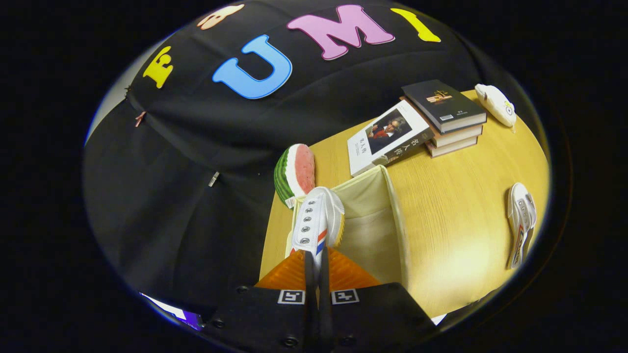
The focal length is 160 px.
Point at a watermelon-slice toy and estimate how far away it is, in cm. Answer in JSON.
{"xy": [295, 174], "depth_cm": 49.2}
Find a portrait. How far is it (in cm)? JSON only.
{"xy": [388, 137], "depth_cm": 38.7}
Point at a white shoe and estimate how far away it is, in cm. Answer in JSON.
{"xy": [316, 220], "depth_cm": 15.1}
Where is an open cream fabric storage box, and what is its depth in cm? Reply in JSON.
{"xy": [388, 231], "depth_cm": 33.5}
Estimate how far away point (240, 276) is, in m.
0.672
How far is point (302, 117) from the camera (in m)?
0.683
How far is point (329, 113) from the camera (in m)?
0.662
